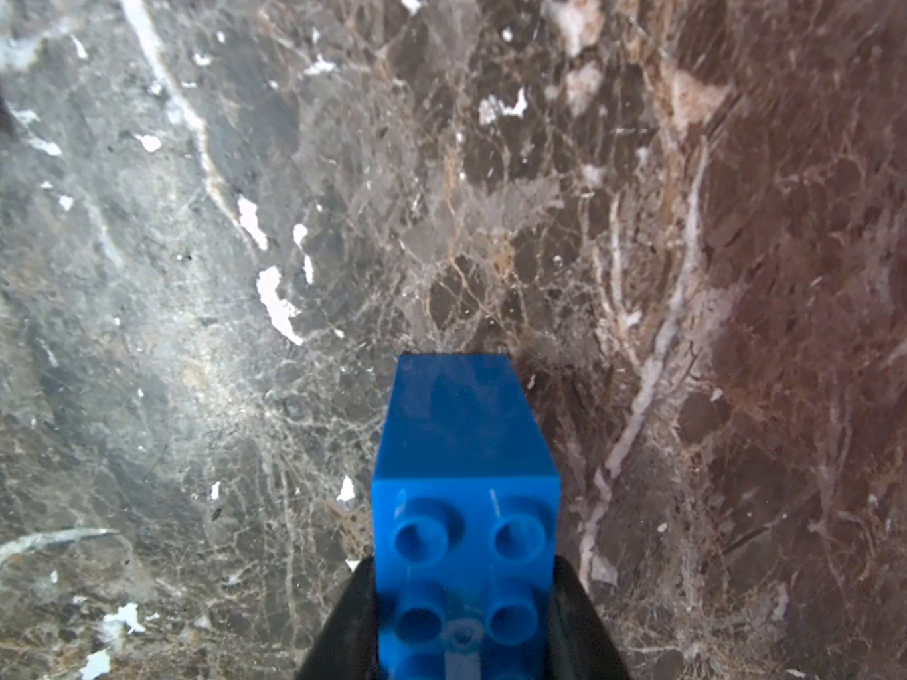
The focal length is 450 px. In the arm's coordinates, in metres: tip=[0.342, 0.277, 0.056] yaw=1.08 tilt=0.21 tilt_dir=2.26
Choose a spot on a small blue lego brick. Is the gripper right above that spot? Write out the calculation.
Small blue lego brick: pixel (465, 496)
Going straight down, the gripper lands at: (459, 577)
Error right in the picture ≈ -0.001 m
Error up in the picture ≈ 0.029 m
Picture right, in the arm's axes = (cos(yaw), sin(yaw)) = (cos(1.08), sin(1.08)) = (0.471, 0.882)
Picture up, in the arm's axes = (-sin(yaw), cos(yaw)) = (-0.882, 0.471)
Move = error right × picture right + error up × picture up = -0.001 × (0.471, 0.882) + 0.029 × (-0.882, 0.471) = (-0.026, 0.013) m
Target = tip + move = (0.342, 0.277) + (-0.026, 0.013) = (0.316, 0.290) m
Length of the move = √((-0.026)² + 0.013²) = 0.029 m
Lined up (within 0.02 m)? 0.029 ≥ 0.02, so no
